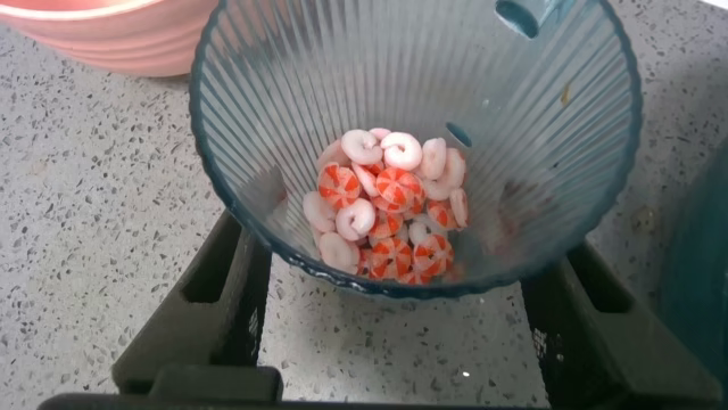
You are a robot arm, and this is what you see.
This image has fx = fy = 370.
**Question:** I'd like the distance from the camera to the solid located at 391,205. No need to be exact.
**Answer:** The distance between the lens and the solid located at 391,205 is 14 centimeters.

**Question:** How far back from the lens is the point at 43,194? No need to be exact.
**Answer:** From where the picture was taken, the point at 43,194 is about 18 centimeters away.

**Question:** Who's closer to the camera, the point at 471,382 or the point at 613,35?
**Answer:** Out of the point at 471,382 and the point at 613,35, closest to the camera is the point at 613,35.

